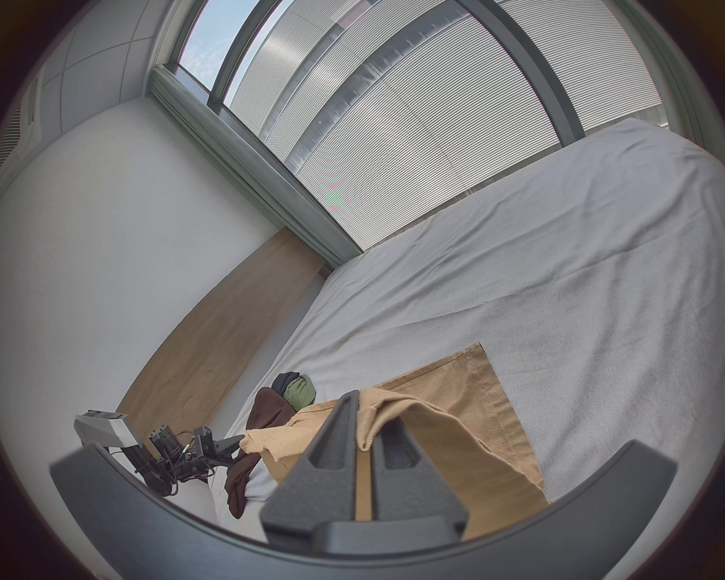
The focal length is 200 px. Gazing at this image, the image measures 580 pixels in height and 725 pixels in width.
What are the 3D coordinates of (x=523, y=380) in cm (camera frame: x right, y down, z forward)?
(21.5, 11.9, 19.9)

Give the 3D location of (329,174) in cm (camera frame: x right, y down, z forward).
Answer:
(-19.9, -70.3, 107.7)

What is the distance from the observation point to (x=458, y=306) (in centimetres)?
38.4

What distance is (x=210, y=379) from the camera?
2.366ft

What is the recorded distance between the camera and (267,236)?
1256 mm

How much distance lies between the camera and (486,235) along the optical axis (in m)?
0.48

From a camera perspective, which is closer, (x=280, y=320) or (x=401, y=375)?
(x=401, y=375)

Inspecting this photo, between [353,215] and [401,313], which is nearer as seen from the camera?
[401,313]

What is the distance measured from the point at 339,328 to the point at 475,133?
3.464ft

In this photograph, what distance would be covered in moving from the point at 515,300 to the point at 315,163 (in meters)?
1.24

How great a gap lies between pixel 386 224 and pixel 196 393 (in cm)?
135.6

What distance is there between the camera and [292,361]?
75.2 centimetres

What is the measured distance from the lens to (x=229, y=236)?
1.06 meters

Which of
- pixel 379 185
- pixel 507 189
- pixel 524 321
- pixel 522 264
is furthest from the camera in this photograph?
pixel 379 185

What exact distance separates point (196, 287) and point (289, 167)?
3.081 feet

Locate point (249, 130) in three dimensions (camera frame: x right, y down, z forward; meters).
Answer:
(-0.782, -1.107, 1.001)

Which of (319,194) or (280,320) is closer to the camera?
(280,320)

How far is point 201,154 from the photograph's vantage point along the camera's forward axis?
1002mm

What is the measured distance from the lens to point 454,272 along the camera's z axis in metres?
0.47

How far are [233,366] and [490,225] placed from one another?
46.95 inches

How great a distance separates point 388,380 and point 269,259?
1060 mm

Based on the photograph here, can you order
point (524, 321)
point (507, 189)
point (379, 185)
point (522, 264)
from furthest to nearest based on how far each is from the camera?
1. point (379, 185)
2. point (507, 189)
3. point (522, 264)
4. point (524, 321)

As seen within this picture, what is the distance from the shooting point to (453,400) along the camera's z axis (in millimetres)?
245
